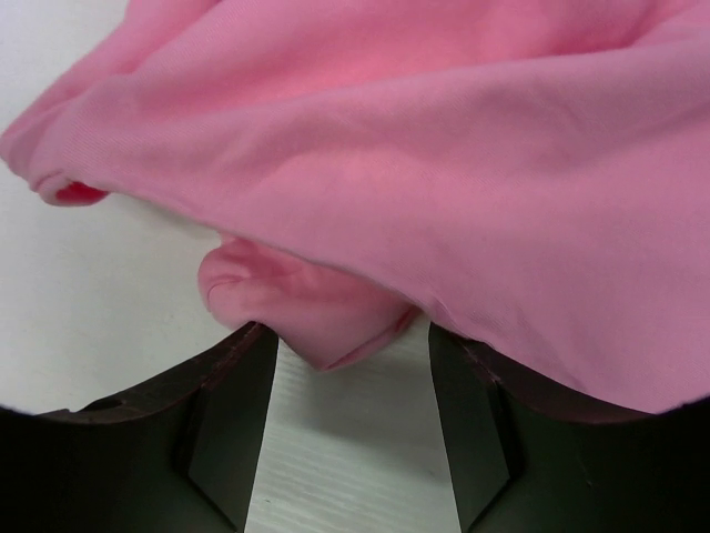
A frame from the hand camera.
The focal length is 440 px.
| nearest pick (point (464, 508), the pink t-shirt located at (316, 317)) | Point (464, 508). |
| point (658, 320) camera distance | 13.5 centimeters. |
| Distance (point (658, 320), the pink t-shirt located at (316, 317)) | 10.7 centimeters. |
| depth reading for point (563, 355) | 13.7 centimeters. |
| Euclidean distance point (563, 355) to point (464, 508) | 5.9 centimeters. |
